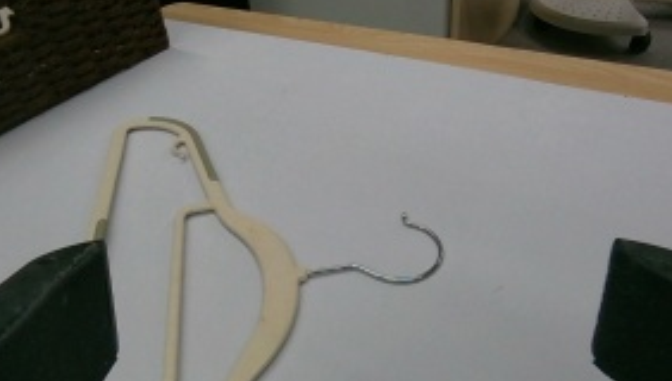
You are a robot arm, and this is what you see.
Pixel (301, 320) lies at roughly 0.257 meters from the camera.
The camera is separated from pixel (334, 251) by 0.294 meters.
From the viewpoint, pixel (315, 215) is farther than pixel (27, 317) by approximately 0.256 meters.
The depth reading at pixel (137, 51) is 0.527 meters.
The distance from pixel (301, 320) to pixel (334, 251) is 0.051 meters.
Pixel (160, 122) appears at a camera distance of 0.422 meters.
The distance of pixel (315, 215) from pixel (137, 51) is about 0.323 meters.
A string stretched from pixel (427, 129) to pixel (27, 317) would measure 0.343 meters.
